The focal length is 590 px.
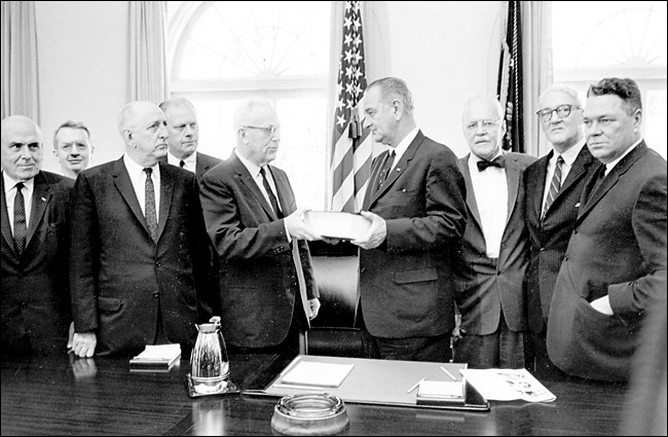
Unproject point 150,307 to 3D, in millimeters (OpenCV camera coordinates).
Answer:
(-802, 391, 2590)

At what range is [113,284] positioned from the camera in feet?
8.43

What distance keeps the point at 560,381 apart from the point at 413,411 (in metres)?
0.55

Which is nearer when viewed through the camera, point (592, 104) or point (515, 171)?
point (592, 104)

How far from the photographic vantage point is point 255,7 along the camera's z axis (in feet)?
17.5

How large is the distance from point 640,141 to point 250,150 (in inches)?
65.9

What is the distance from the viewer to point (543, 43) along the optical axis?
4.29 metres

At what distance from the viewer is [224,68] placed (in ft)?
15.2

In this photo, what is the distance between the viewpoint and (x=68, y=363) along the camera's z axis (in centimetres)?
219

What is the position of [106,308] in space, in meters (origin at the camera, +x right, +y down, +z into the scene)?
(-0.98, 0.39, 2.54)

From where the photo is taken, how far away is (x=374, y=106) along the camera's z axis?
2648 millimetres

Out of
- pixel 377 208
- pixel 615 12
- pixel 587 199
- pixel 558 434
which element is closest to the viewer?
pixel 558 434

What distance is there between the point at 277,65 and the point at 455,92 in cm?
155

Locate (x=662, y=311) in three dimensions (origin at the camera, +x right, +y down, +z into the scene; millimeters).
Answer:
(620, 175, 1117)

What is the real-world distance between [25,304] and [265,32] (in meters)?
4.04

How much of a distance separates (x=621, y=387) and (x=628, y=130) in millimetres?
827

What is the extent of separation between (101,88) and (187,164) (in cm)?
66

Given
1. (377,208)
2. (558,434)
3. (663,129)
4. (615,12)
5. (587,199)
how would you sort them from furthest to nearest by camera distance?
1. (615,12)
2. (377,208)
3. (587,199)
4. (558,434)
5. (663,129)

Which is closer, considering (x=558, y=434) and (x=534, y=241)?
(x=558, y=434)

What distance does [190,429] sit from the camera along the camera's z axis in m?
1.59

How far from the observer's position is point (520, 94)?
4.10m

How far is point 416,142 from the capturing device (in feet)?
8.80

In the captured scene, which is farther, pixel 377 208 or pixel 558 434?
pixel 377 208
